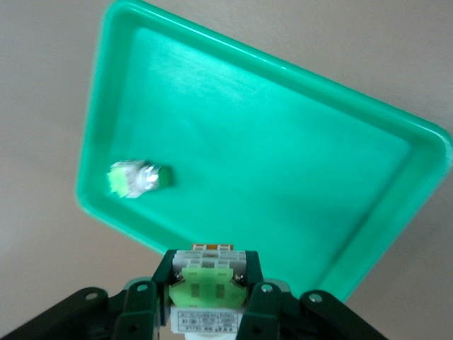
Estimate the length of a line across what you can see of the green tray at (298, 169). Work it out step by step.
Actual span ≈ 33.7 cm
Opposite edges: (90, 101), (401, 232)
Span in the image = √((401 - 90)² + (232 - 101)²) = 337 px
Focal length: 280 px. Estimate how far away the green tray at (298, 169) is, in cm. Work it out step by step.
Depth = focal length × actual span / span in the image = 280 × 33.7 / 337 = 28.0 cm
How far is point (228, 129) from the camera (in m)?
0.289
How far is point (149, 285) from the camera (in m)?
0.118
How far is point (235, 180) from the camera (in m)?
0.306
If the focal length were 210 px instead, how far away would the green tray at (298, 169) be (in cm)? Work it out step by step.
Depth = focal length × actual span / span in the image = 210 × 33.7 / 337 = 21.0 cm
